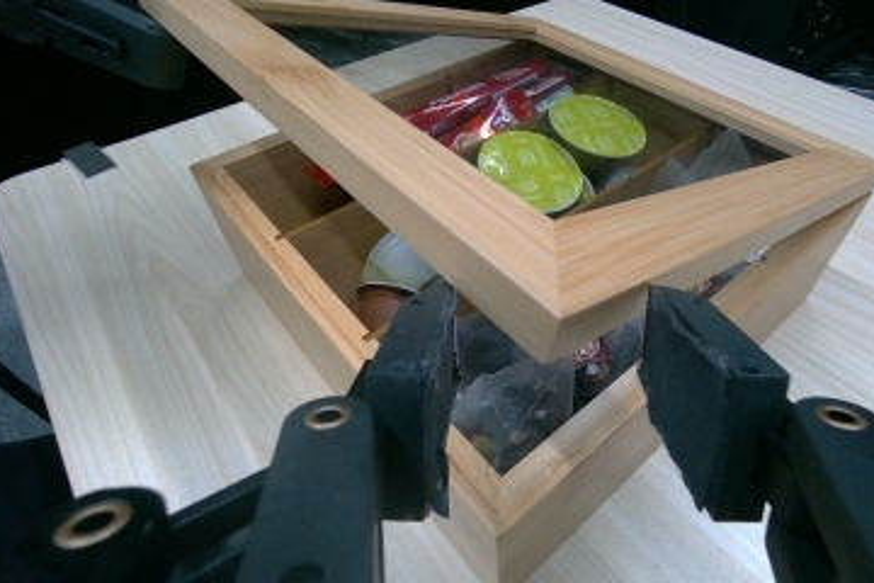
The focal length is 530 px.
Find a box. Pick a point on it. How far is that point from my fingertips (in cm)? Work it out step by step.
Where the fingertips would meet: at (545, 321), depth ~ 11.2 cm
Box: at (557, 273), depth ~ 9.7 cm
Ahead = object depth - fingertip depth = 9.7 - 11.2 = -1.5 cm
Right of the fingertips ~ 0.1 cm
Down from the fingertips ~ -1.0 cm
Straight-line distance = sqrt(ahead**2 + right**2 + down**2) = sqrt((-1.5)**2 + 0.1**2 + (-1.0)**2) = 1.8 cm
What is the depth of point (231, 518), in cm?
6.2
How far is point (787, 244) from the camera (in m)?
0.217
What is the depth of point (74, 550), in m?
0.049
